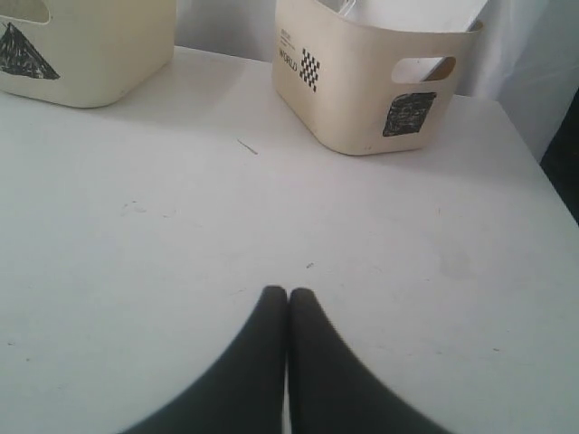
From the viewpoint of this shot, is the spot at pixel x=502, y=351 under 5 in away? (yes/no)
No
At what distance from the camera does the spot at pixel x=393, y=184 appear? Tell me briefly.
From the lens, the spot at pixel x=393, y=184 is about 484 mm away.
